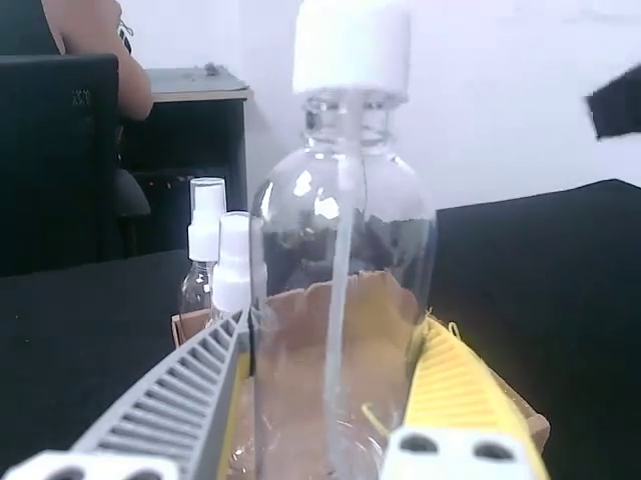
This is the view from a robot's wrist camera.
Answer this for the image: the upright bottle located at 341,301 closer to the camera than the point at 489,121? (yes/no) Yes.
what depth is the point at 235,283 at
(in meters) Estimated at 0.197 m.
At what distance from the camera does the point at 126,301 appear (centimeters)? It's roughly 41.8 cm from the lens.
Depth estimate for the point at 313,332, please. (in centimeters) Estimated at 9.9 cm.
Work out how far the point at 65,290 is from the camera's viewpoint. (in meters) Its depth is about 0.432 m.
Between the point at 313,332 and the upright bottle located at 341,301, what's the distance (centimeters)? Best guess: 1.0 cm.
